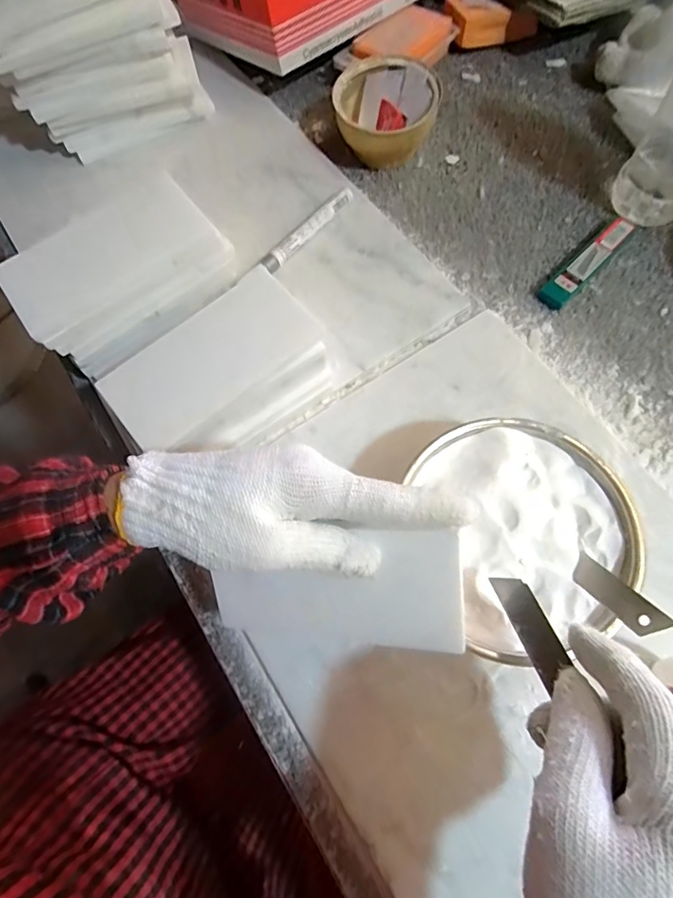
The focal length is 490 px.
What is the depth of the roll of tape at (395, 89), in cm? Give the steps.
Edges: (386, 57), (386, 169)
True size ≈ 10.9 cm
Size in the image = 169 - 57 = 112 px
Depth = focal length × true size / size in the image = 490 × 10.9 / 112 = 47.7 cm
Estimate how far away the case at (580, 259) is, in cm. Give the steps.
Edges: (543, 304), (626, 222)
True size ≈ 10.3 cm
Size in the image = √((626 - 543)² + (304 - 222)²) = 117 px
Depth = focal length × true size / size in the image = 490 × 10.3 / 117 = 43.1 cm
